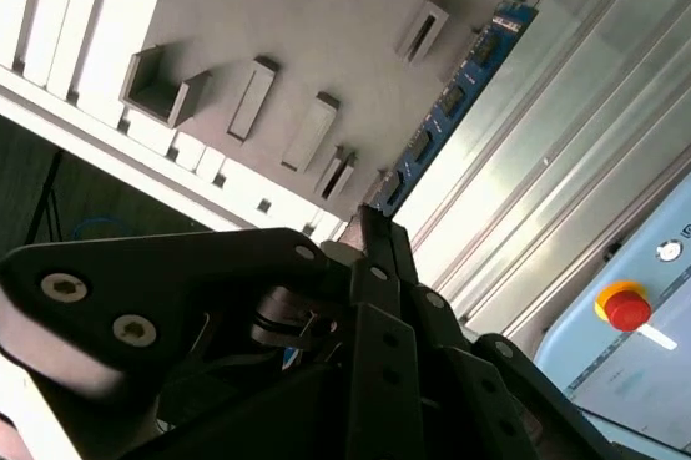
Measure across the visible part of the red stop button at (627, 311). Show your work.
Actual size ≈ 3.5 cm
Endpoints: (609, 286), (638, 326)
Apparent size = √((638 − 609)² + (326 − 286)²) = 49 px
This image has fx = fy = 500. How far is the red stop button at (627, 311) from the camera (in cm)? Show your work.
Distance = focal length × actual size / apparent size = 500 × 3.5 / 49 = 35.7 cm
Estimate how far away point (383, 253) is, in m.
0.141
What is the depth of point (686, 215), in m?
0.331
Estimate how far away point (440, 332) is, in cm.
11.9
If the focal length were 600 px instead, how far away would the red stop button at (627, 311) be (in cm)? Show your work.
Distance = focal length × actual size / apparent size = 600 × 3.5 / 49 = 42.9 cm
